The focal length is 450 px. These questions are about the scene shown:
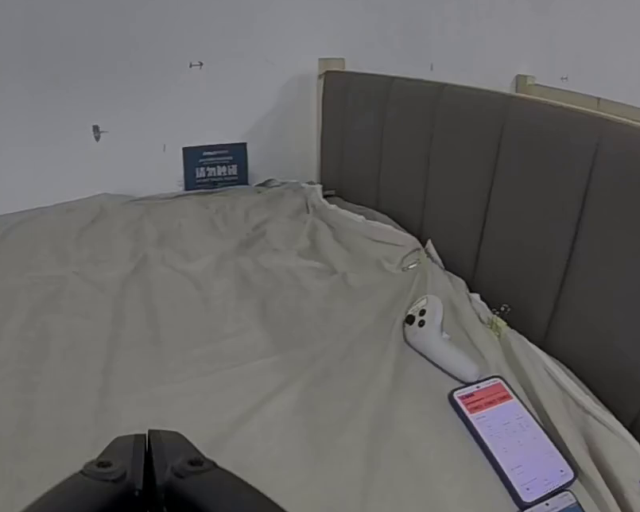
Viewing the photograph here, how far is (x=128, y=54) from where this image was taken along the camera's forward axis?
96.9 centimetres

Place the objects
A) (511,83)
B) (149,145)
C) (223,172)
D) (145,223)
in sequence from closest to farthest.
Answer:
(145,223) → (149,145) → (223,172) → (511,83)

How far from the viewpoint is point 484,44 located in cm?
140.2

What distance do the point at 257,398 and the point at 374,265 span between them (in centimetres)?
35.1

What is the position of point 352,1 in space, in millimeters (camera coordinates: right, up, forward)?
(137, 700, 1166)

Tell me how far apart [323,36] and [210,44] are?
32.2 centimetres

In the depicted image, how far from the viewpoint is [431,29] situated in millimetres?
1299

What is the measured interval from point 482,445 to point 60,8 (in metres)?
1.178

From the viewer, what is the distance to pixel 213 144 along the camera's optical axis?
1.154 metres

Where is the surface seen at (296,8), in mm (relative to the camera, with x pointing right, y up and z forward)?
(-24, 655, 1107)

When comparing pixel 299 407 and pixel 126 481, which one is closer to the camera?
pixel 126 481

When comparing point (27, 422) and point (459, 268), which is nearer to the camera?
point (27, 422)

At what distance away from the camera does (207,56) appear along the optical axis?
1.058 m

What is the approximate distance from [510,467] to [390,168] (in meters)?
0.584

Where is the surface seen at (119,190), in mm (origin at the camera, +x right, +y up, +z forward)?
(-517, 174, 1089)

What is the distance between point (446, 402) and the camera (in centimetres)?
49.7

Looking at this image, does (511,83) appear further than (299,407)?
Yes

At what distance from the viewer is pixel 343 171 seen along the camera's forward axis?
104.9cm

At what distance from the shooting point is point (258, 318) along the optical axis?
23.76 inches

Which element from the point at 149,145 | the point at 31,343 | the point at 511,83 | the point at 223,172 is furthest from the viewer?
the point at 511,83

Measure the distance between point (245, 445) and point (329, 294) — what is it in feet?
0.975

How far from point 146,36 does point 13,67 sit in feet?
1.141

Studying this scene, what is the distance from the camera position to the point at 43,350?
1.586 ft
